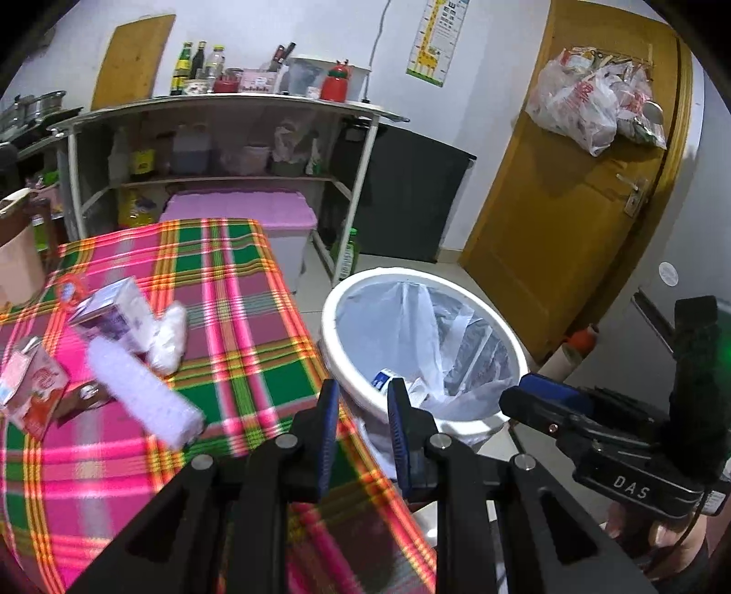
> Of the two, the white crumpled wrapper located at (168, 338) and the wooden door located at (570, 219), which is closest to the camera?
The white crumpled wrapper sits closer.
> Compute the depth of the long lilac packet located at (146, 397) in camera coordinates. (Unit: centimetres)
Estimated at 13.3 centimetres.
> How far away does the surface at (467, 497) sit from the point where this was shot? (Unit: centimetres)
Roughly 5.5 centimetres from the viewpoint.
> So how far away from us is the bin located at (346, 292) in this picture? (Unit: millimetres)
It's roughly 319 millimetres from the lens.
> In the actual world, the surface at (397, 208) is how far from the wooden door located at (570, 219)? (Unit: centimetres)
Roughly 84.6 centimetres in a straight line.
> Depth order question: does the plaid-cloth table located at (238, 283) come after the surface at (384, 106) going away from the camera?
no
